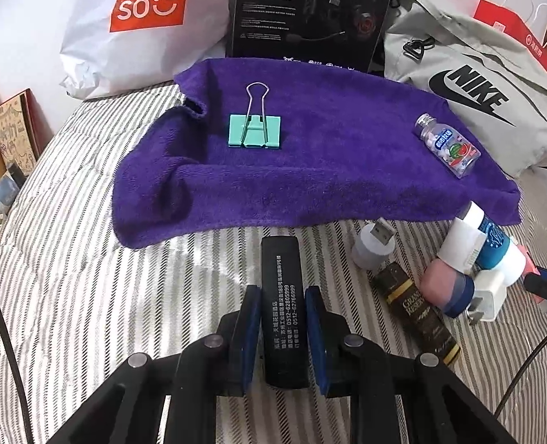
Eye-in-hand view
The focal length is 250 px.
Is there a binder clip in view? yes
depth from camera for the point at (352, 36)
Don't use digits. eleven inches
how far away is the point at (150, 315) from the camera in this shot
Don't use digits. five inches
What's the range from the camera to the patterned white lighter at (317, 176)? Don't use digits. not in this picture
